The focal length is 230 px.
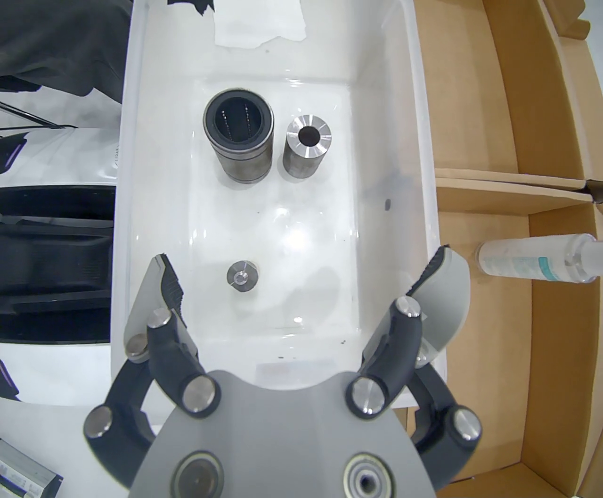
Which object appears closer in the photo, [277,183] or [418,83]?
[418,83]

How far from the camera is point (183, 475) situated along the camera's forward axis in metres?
0.043

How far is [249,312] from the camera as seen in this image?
0.222 meters

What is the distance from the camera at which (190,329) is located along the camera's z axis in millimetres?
215

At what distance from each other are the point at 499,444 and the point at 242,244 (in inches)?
15.15

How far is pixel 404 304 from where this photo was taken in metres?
0.083

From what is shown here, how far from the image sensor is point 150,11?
14.2 centimetres

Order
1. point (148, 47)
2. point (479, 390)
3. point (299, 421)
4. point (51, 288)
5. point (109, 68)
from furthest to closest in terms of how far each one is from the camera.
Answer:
point (51, 288) → point (109, 68) → point (479, 390) → point (148, 47) → point (299, 421)

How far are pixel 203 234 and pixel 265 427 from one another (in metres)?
0.196

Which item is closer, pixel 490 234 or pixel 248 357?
pixel 248 357

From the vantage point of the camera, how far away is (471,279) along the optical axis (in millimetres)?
242

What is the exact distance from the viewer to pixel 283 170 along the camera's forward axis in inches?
9.21

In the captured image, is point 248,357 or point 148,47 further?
point 248,357

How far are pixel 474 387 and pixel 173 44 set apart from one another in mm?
463

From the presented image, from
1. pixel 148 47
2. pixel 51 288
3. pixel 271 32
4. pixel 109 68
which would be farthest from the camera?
pixel 51 288

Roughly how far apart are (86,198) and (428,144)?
0.619 metres

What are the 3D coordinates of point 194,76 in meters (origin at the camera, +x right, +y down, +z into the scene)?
(-0.103, -0.170, 0.226)

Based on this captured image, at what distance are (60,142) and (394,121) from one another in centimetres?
62.8

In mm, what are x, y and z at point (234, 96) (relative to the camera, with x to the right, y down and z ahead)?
(-44, -106, 163)

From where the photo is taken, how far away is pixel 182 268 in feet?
0.705

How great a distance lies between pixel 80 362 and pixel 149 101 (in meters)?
0.524

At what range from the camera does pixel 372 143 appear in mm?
209

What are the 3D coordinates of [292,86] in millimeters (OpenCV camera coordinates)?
(-2, -167, 240)
